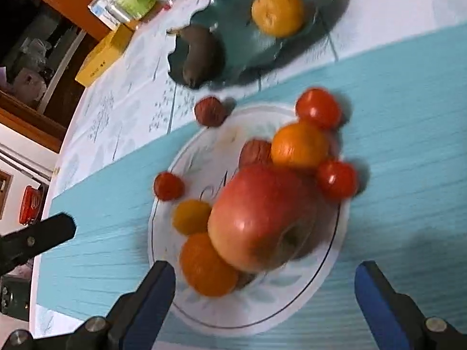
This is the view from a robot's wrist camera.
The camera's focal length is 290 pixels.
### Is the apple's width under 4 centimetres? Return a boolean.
False

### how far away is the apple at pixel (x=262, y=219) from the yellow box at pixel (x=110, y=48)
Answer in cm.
Around 65.8 centimetres.

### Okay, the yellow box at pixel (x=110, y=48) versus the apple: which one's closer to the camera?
The apple.

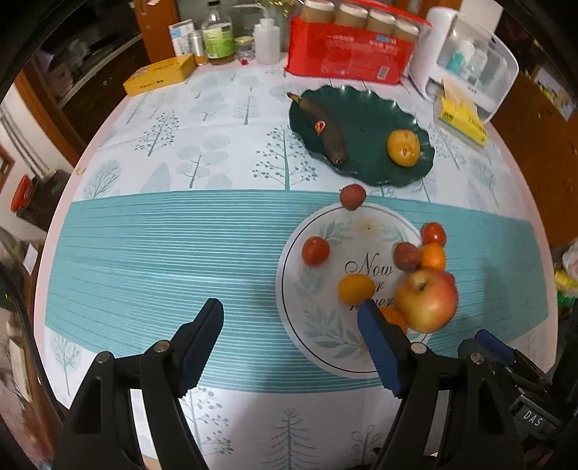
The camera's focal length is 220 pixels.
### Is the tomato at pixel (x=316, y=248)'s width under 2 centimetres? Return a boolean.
False

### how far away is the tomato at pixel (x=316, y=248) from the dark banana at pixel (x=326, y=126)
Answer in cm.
Around 17.6 centimetres.

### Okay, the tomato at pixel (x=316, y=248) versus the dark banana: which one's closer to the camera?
The tomato.

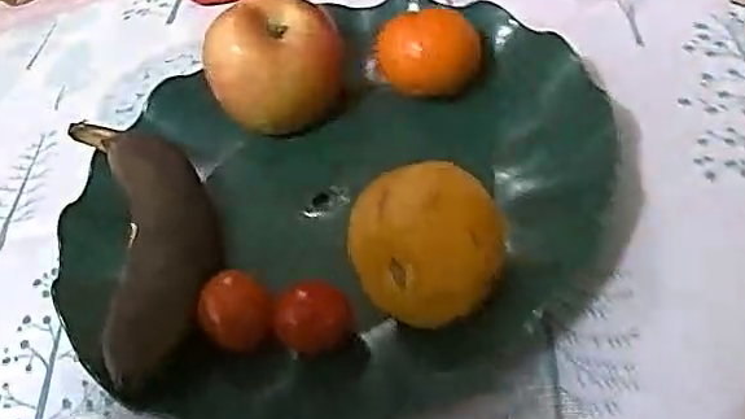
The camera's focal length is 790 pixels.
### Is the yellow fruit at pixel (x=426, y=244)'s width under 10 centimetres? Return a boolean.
True

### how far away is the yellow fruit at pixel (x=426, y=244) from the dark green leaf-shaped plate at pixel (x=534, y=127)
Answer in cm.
Around 10.0 centimetres.

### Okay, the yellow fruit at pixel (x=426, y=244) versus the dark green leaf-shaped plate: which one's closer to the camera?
The yellow fruit.

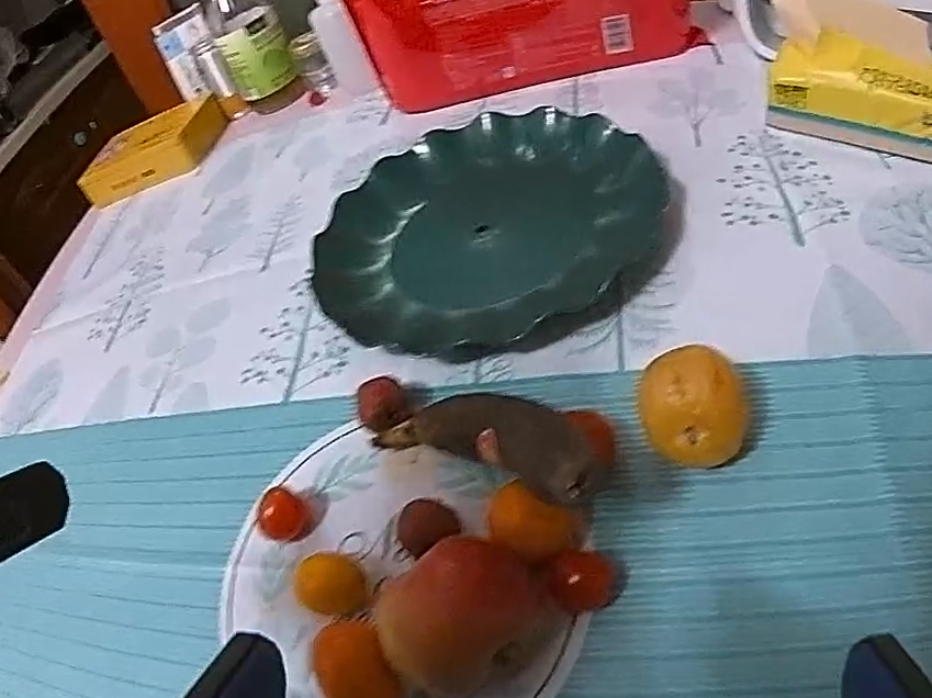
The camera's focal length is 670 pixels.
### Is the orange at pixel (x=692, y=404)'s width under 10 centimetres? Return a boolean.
True

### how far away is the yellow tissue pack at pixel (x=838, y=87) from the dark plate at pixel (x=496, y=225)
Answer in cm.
Around 26.0 centimetres.

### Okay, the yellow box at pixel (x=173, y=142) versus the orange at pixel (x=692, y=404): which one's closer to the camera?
The orange.

